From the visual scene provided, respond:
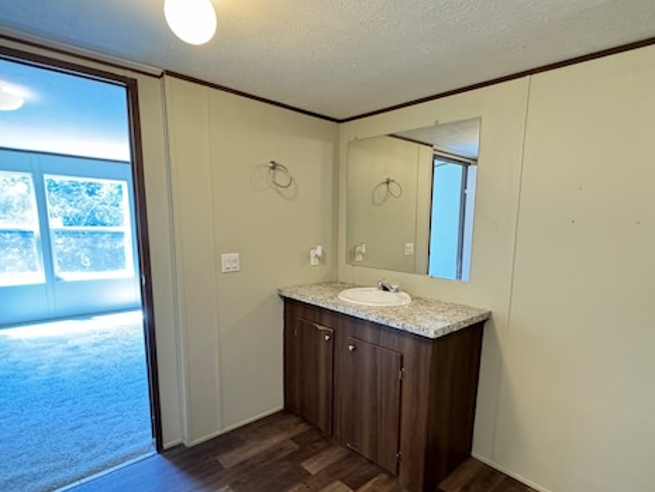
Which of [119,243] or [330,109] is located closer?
[330,109]

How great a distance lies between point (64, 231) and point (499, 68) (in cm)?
614

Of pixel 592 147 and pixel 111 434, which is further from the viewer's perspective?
pixel 111 434

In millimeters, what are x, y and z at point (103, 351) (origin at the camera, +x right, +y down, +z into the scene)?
(-2420, 1191, 4135)

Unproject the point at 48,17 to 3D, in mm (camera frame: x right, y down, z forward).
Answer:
(-1127, -920, 1723)

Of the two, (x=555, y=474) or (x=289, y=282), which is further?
(x=289, y=282)

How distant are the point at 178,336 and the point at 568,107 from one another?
8.23ft

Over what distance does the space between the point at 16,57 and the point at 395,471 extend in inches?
110

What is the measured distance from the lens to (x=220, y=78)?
2.25 metres

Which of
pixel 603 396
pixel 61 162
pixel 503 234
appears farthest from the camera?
pixel 61 162

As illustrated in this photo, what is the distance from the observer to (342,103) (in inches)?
101

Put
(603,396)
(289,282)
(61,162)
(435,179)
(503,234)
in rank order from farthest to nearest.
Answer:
(61,162) > (289,282) > (435,179) > (503,234) > (603,396)

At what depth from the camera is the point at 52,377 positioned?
345 centimetres

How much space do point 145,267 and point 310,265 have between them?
114 cm

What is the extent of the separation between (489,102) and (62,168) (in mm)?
5885

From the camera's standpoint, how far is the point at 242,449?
2.26m

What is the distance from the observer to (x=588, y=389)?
159cm

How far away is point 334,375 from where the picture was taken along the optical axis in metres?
2.27

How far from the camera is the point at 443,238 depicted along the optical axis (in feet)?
7.39

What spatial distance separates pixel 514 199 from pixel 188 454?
2.47m

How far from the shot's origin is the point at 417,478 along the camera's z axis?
177 cm

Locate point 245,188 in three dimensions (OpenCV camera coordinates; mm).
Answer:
(-518, -363, 2505)

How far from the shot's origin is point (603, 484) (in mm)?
1531
